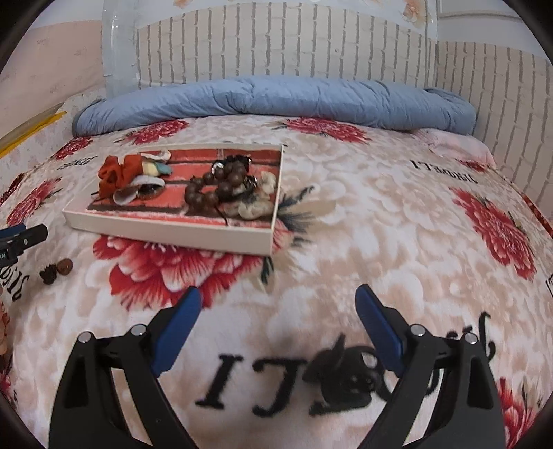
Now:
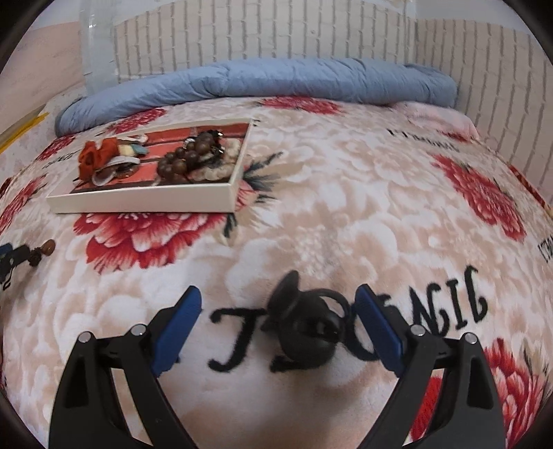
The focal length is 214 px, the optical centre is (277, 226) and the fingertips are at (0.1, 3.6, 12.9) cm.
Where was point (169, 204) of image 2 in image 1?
[202, 242]
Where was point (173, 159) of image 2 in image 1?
[201, 185]
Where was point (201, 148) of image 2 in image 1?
[234, 180]
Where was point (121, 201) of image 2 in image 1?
[148, 230]
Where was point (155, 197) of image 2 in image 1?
[188, 233]
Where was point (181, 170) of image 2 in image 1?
[213, 202]
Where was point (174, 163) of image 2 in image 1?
[205, 193]
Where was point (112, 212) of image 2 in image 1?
[137, 240]
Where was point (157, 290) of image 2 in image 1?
[194, 336]
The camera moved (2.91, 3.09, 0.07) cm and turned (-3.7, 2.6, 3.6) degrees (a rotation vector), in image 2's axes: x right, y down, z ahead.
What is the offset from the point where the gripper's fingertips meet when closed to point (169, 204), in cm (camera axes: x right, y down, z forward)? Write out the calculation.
In image 1: (202, 242)
Lens distortion: too large to triangulate
Estimated depth ~ 20.2 cm
Right of the camera ~ -11.3 cm
Down from the camera ~ -2.3 cm
From the fingertips = (right, down, depth) - fingertips = (-11.3, -2.3, 20.2) - (0.1, 3.6, 12.9) = (-11.4, -5.9, 7.3) cm
Between the fingers? no
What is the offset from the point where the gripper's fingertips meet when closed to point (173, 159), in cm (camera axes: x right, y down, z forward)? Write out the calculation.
In image 1: (201, 185)
Lens distortion: too large to triangulate
Estimated depth ~ 28.2 cm
Right of the camera ~ -15.6 cm
Down from the camera ~ -10.1 cm
From the fingertips = (right, down, depth) - fingertips = (-15.6, -10.1, 28.2) - (0.1, 3.6, 12.9) = (-15.7, -13.7, 15.3) cm
Between the fingers? no
